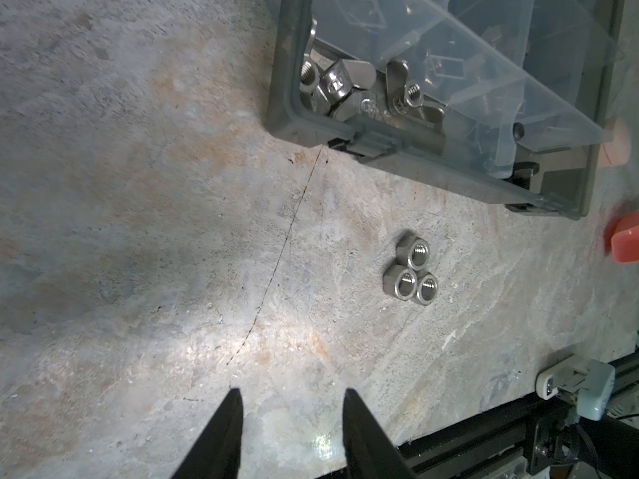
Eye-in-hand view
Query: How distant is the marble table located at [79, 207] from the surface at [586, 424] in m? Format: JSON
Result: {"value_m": 0.561}
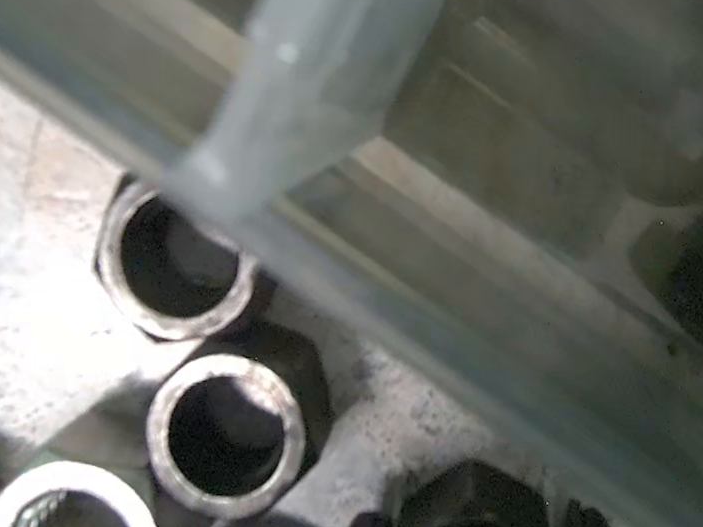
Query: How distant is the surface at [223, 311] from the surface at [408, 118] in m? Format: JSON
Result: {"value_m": 0.033}
